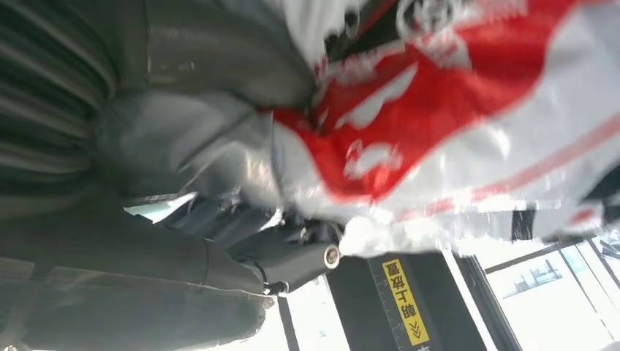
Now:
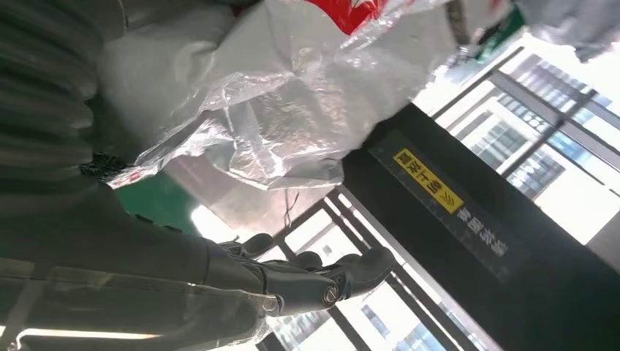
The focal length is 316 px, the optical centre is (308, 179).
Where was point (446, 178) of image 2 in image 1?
[423, 308]
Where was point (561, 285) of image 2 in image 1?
out of view
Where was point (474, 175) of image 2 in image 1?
[451, 318]
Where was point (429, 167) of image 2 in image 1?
[412, 290]
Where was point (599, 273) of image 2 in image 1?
out of view
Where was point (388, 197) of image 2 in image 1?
[361, 301]
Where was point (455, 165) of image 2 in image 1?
[437, 299]
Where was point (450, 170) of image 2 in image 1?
[430, 302]
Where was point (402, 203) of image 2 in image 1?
[371, 314]
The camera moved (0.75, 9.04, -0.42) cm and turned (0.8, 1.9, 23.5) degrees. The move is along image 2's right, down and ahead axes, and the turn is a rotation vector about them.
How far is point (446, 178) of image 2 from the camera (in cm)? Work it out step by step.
Same point in image 1: (423, 308)
Lens distortion: small
With the camera's turn undone = (423, 308) rotated by (-0.8, -1.9, -23.5) degrees = (454, 257)
Disparity in y = 257 - 178 = 79 px
Pixels from centre = 257 - 179 = 78 px
Depth = (focal length * move down - pixels from centre * move ahead) / disparity = (316 * 9.04 - 78 * (-0.42)) / 79 = (2856.64 - (-32.76)) / 79 = 2889.4 / 79 = 36.6 cm
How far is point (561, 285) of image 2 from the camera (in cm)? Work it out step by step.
Same point in image 1: out of view, so can't triangulate
Estimated depth ≈ 29.5 cm
